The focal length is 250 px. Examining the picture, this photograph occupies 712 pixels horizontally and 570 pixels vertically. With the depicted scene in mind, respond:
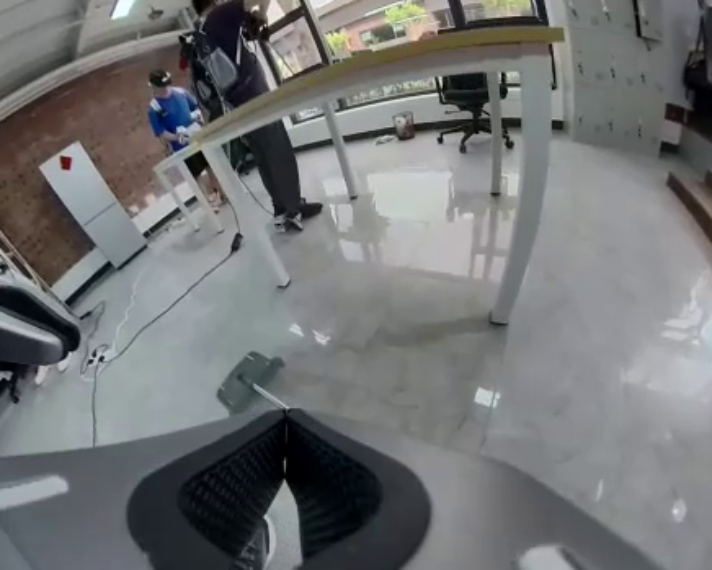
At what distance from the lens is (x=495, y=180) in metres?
1.269

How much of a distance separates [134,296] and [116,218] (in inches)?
52.12

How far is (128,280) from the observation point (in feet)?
5.534

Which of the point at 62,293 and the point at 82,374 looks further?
the point at 62,293

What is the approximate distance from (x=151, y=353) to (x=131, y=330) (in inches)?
15.42

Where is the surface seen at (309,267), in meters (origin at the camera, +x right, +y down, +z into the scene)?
(-0.222, -0.088, 1.179)

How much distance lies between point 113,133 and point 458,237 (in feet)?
13.095

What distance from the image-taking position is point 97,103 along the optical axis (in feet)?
5.275

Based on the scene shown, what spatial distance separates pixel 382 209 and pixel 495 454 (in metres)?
1.268

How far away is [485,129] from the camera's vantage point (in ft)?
6.442

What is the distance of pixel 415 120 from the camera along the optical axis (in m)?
2.721

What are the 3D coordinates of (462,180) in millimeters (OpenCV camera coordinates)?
(701, -656, 1533)

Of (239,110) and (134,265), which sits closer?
(239,110)

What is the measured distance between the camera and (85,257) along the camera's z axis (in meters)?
1.883

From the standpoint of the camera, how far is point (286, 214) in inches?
59.00

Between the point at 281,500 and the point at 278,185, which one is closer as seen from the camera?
the point at 281,500

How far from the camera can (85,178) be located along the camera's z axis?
57.79 inches

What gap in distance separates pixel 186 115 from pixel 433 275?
7.998 ft

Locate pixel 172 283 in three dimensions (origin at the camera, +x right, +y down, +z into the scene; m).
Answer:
(-1.250, -0.018, 1.393)

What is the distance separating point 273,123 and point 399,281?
1121 millimetres

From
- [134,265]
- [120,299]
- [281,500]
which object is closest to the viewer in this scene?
[281,500]

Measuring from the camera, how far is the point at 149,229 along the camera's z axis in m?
2.640

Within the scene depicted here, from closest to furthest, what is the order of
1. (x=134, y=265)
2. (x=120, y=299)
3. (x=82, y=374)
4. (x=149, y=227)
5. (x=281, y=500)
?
(x=281, y=500), (x=82, y=374), (x=120, y=299), (x=134, y=265), (x=149, y=227)
